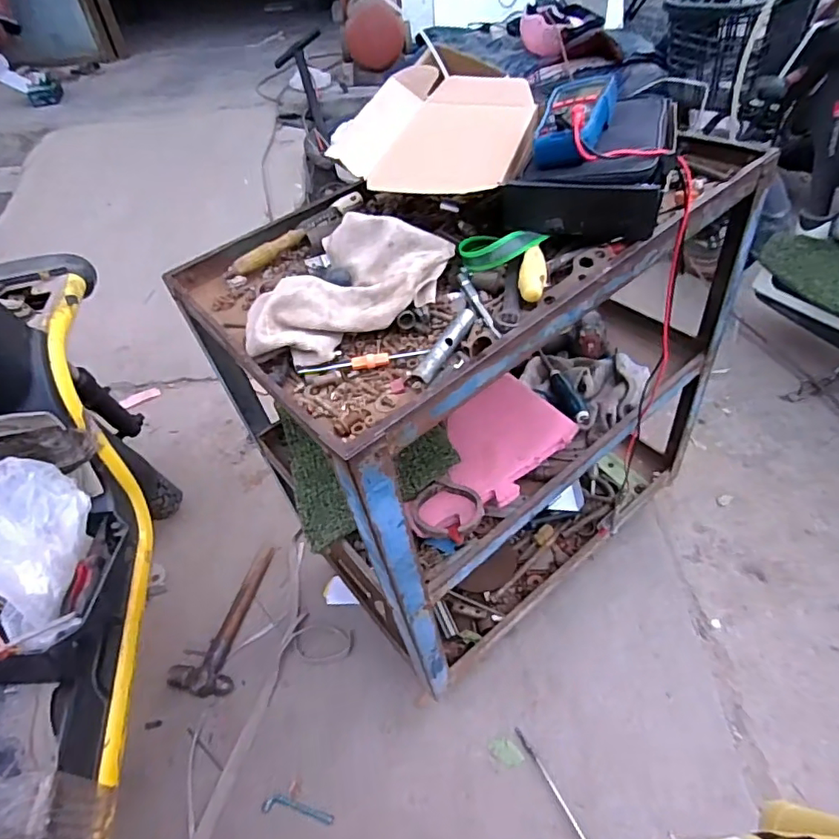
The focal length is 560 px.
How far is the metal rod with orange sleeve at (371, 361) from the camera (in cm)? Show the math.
Edges: (300, 370), (425, 355)
True size ≈ 12.7 cm
Apparent size = √((425 − 300)² + (370 − 355)²) = 126 px
Distance = focal length × true size / apparent size = 560 × 12.7 / 126 = 56.4 cm
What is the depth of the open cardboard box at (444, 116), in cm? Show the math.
Edges: (333, 136), (533, 136)
True size ≈ 25.0 cm
Apparent size = 533 − 333 = 200 px
Distance = focal length × true size / apparent size = 560 × 25.0 / 200 = 70.0 cm
